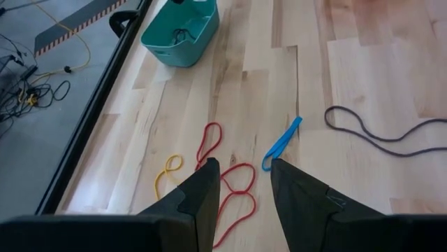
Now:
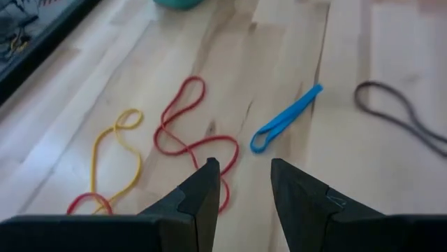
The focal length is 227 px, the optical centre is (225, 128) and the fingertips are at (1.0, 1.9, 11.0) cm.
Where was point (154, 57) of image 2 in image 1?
[177, 111]
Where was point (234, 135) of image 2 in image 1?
[249, 161]
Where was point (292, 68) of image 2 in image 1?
[280, 105]
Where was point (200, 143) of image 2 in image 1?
[228, 171]
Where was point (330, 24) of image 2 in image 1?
[299, 63]
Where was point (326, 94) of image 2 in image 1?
[306, 122]
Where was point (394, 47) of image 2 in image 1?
[346, 77]
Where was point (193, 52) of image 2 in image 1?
[206, 102]
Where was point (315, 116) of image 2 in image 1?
[301, 138]
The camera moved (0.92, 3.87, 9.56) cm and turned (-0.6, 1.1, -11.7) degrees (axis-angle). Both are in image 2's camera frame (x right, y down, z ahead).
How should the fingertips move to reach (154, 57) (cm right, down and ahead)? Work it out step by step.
In image 1: (177, 111)
Lens distortion: small
Corrected for the turn = (177, 111) rotated by (0.6, -1.1, 11.7) degrees = (177, 99)
Shift in y = 99 - 57 = 42 px
Pixels from centre = 99 - 128 = -29 px
Depth = (focal length · move down - pixels from centre · move ahead) / shift = (227 · 3.87 - (-29) · 9.56) / 42 = (878.49 - (-277.24)) / 42 = 1155.73 / 42 = 27.5 cm
Right of the camera = (x - centre x) · depth / focal length = (154 - 225) · 27.5 / 227 = -8.6 cm
Down from the camera = (y - centre y) · depth / focal length = (57 - 128) · 27.5 / 227 = -8.6 cm
Offset = (right, down, depth) - fingertips = (-8.6, -8.6, 27.5) - (1.0, 1.9, 11.0) = (-9.6, -10.5, 16.5) cm
Between the fingers? no
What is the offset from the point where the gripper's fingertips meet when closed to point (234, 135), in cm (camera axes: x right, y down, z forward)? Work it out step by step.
In image 1: (249, 161)
Lens distortion: small
Corrected for the turn = (249, 161) rotated by (0.6, -1.1, 11.7) degrees = (238, 162)
Shift in y = 162 - 135 = 27 px
Pixels from centre = 162 - 128 = 34 px
Depth = (focal length · move down - pixels from centre · move ahead) / shift = (227 · 3.87 - 34 · 9.56) / 27 = (878.49 - 325.04) / 27 = 553.45 / 27 = 20.5 cm
Right of the camera = (x - centre x) · depth / focal length = (234 - 225) · 20.5 / 227 = 0.8 cm
Down from the camera = (y - centre y) · depth / focal length = (135 - 128) · 20.5 / 227 = 0.6 cm
Offset = (right, down, depth) - fingertips = (0.8, 0.6, 20.5) - (1.0, 1.9, 11.0) = (-0.2, -1.3, 9.5) cm
Between the fingers? no
